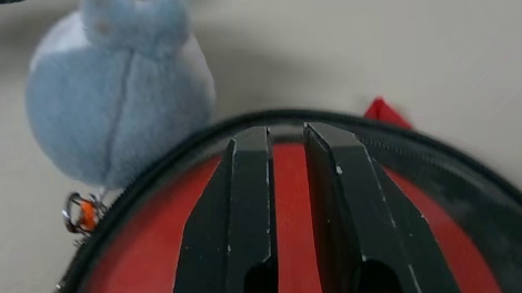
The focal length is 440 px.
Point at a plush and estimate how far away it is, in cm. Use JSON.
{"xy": [120, 80], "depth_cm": 14.7}
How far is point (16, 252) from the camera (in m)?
0.18
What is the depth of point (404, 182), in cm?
15.2
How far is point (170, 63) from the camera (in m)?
0.15
